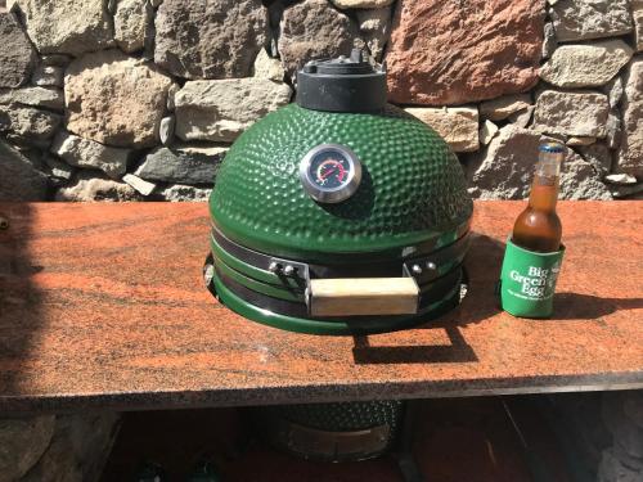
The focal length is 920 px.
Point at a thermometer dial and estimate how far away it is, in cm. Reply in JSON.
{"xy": [331, 172], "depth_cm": 116.4}
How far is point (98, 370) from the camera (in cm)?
117.3
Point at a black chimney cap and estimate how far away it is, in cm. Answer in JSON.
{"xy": [342, 84], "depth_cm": 122.4}
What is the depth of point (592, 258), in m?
1.466
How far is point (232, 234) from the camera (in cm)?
123.5
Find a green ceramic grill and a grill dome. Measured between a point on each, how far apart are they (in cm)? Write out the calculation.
Green ceramic grill: pixel (340, 212), depth: about 117.3 cm
Grill dome: pixel (356, 223), depth: about 117.1 cm
Difference across the image: about 2.5 cm
Depth difference = 117.3 - 117.1 = 0.2 cm
Distance = sqrt(difference across the image^2 + depth difference^2) = sqrt(2.5^2 + 0.2^2) = 2.5 cm
